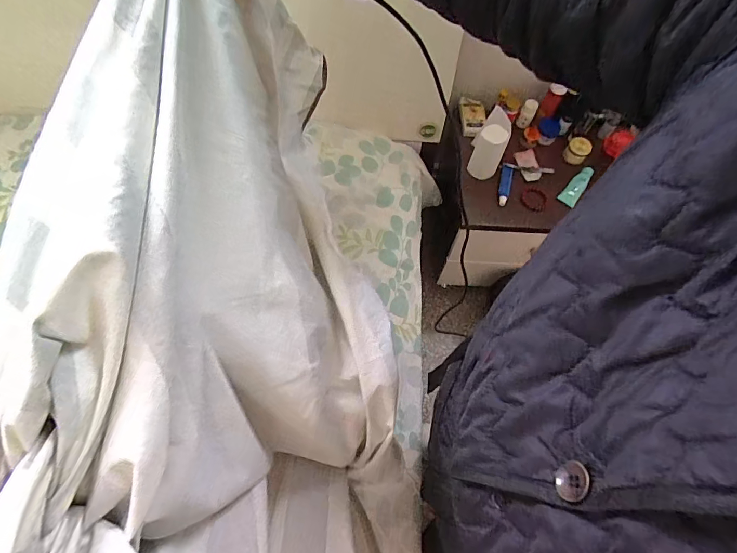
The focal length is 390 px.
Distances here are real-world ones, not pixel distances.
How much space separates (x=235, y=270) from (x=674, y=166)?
0.267m

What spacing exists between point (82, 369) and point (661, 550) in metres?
0.256

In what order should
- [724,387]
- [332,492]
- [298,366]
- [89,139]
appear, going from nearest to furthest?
[724,387], [89,139], [298,366], [332,492]

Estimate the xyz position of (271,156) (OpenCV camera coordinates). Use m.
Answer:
(-0.090, -0.112, 0.366)

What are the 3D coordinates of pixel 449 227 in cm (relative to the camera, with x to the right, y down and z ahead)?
(26.8, -16.2, 129.3)

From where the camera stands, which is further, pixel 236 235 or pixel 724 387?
pixel 236 235

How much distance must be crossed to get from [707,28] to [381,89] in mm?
853

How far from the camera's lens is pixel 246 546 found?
1.030ft

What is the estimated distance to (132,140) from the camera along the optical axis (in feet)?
0.756

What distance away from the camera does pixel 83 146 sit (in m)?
0.224

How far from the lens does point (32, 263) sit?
0.657 feet

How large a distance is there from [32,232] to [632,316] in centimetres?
29.8

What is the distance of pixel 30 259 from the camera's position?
7.89 inches

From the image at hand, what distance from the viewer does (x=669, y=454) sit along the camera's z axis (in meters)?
0.138

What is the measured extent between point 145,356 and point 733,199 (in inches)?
10.66

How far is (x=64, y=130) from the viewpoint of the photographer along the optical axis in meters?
0.228

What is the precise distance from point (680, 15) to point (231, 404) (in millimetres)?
359

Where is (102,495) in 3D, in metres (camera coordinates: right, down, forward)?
(-0.131, 0.108, 0.193)

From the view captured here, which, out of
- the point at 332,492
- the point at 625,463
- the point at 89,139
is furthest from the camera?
the point at 332,492

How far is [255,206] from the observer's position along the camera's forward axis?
326 mm

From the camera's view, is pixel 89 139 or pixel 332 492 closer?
pixel 89 139

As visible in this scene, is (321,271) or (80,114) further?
(321,271)

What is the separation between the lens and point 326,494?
399 mm
